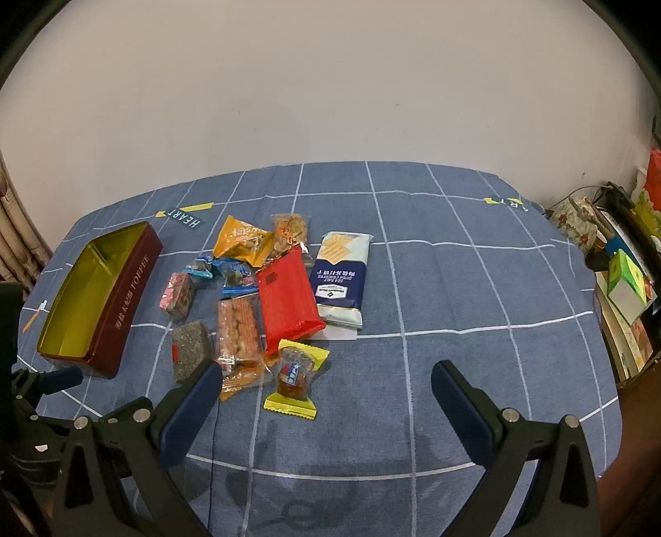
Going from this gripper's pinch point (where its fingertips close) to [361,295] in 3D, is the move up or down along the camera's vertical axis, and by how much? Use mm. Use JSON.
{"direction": "up", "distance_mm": 27}

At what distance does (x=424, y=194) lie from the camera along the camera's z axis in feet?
1.23

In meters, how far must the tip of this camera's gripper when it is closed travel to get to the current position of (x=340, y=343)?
0.10

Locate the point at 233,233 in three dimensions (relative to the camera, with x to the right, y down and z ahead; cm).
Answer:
(-11.7, -6.6, 30.2)

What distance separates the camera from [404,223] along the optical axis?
328 mm

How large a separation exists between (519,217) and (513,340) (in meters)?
0.26

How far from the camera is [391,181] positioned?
1.319 feet

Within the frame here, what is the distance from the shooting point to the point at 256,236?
0.950 ft

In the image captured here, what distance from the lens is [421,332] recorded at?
0.22 m

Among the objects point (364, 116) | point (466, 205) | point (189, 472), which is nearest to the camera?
point (189, 472)

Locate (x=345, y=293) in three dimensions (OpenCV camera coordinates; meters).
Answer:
(0.018, 0.007, 0.241)

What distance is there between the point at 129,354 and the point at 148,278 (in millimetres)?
121

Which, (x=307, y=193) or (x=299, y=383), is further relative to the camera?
(x=307, y=193)

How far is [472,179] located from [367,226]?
0.28 meters

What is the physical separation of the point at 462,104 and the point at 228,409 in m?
0.59

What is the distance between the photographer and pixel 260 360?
20.8 cm

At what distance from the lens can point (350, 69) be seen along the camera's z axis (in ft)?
1.05

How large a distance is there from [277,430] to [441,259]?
0.25 meters

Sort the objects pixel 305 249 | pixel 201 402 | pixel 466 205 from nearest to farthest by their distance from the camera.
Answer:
pixel 201 402
pixel 305 249
pixel 466 205

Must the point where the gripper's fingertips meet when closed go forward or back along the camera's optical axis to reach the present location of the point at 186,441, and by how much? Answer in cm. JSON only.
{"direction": "back", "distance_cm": 6.5}

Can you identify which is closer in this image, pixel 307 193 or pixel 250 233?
pixel 250 233

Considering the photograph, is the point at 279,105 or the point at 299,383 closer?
the point at 299,383

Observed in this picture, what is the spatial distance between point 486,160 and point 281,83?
43.9 cm

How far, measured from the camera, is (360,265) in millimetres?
262

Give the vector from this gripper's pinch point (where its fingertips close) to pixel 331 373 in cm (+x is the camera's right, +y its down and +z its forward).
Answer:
(0.3, 3.8, 7.7)

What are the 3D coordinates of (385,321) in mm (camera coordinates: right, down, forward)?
(56, 34, 235)

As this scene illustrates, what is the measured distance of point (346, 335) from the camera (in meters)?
0.23
